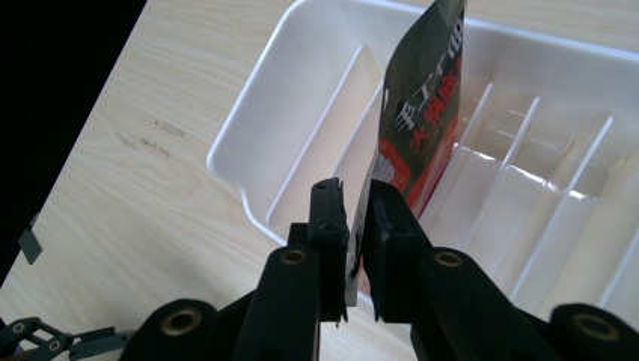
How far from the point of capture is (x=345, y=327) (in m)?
0.229

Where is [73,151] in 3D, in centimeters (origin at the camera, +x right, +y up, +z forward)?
(-30.1, 3.6, 39.7)

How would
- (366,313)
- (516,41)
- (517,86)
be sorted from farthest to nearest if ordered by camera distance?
(366,313), (517,86), (516,41)

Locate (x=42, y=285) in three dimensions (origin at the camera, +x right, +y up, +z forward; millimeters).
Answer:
(-311, -118, 366)

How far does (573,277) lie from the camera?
185mm

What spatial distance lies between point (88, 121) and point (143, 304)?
0.242 meters

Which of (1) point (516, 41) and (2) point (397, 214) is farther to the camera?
(1) point (516, 41)

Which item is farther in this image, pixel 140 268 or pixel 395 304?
pixel 140 268

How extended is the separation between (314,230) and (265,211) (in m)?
0.152

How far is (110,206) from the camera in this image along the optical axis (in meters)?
0.350

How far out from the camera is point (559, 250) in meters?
0.190

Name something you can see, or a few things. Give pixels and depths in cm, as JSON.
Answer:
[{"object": "white divided tray", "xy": [249, 113], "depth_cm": 19.4}]

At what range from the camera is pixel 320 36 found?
0.668 ft

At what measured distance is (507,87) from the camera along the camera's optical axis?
0.169 m

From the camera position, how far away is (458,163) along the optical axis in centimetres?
22.1

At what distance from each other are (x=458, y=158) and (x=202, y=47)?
11.08 inches

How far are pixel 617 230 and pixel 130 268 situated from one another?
383 mm

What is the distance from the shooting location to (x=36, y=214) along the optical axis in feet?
1.379
